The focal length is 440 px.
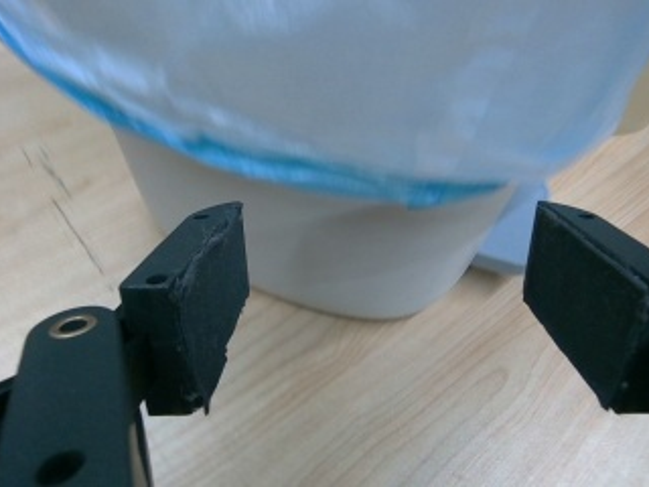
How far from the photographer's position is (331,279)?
0.193 meters

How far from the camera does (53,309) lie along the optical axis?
0.698 feet

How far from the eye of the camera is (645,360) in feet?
0.232

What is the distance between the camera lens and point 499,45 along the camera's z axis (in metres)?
0.095

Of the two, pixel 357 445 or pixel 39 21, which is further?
pixel 357 445

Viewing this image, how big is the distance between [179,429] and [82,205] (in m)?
0.138

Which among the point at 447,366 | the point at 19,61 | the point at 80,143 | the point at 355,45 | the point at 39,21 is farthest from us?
the point at 19,61

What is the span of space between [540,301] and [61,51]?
0.136m

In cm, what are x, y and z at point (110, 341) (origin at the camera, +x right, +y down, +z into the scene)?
(-3.2, 1.5, 6.9)

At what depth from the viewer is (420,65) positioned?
0.097m

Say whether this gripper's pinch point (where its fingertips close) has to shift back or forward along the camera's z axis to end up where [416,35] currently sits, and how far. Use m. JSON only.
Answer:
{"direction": "back", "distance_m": 0.018}

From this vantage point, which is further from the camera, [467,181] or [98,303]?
[98,303]

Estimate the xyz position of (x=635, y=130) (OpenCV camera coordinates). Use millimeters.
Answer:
(245, -89, 327)

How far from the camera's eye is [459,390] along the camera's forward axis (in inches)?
7.83

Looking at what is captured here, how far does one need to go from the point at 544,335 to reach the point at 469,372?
49 mm

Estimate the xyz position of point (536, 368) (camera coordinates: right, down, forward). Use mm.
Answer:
(104, 61, 208)

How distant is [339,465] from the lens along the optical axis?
0.178 m

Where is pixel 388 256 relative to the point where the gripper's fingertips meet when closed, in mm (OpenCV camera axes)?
(7, 3, 63)

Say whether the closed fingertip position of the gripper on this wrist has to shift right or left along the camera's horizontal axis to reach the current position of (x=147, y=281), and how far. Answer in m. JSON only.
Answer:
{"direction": "left", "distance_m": 0.047}

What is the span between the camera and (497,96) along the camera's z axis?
0.339 ft

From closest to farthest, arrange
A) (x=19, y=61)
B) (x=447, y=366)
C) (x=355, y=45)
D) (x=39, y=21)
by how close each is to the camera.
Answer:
(x=355, y=45) → (x=39, y=21) → (x=447, y=366) → (x=19, y=61)

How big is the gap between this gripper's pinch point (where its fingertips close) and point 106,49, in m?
0.087

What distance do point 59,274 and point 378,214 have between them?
167mm

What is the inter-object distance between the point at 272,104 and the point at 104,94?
4.6cm

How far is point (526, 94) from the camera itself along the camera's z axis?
105 mm
